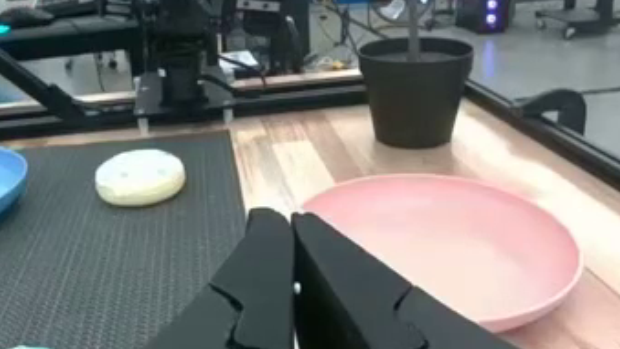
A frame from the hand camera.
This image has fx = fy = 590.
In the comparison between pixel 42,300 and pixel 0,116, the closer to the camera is pixel 42,300.
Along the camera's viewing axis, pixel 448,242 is 18.0 inches out.
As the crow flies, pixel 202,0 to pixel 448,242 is 11.4 inches.
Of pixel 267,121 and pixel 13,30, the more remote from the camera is pixel 13,30.
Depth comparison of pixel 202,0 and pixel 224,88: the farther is pixel 224,88.
